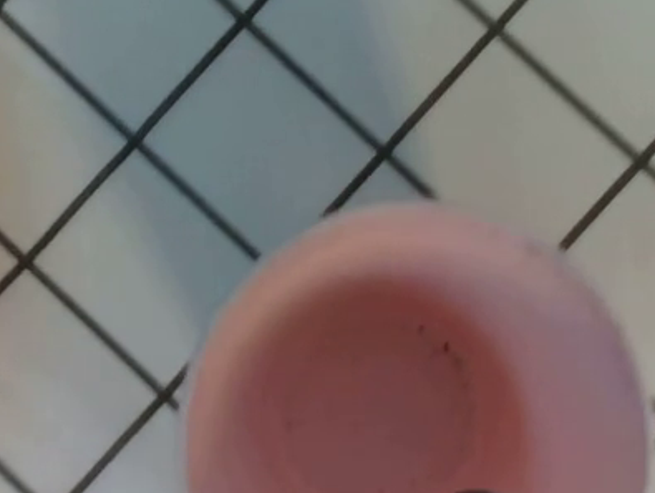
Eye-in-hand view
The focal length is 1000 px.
- dist the surface at (x=291, y=191) to the surface at (x=325, y=429)? Use a full sentence.
- The surface at (x=291, y=191) and the surface at (x=325, y=429) sit about 0.067 m from each other.
- Looking at this photo, what's the depth of the surface at (x=271, y=100)? Use a full sentence.
- The surface at (x=271, y=100) appears at a camera distance of 0.286 m.
- Quick one: depth of the surface at (x=325, y=429)? Use a full sentence.
- Seen from the camera, the surface at (x=325, y=429) lies at a depth of 0.267 m.
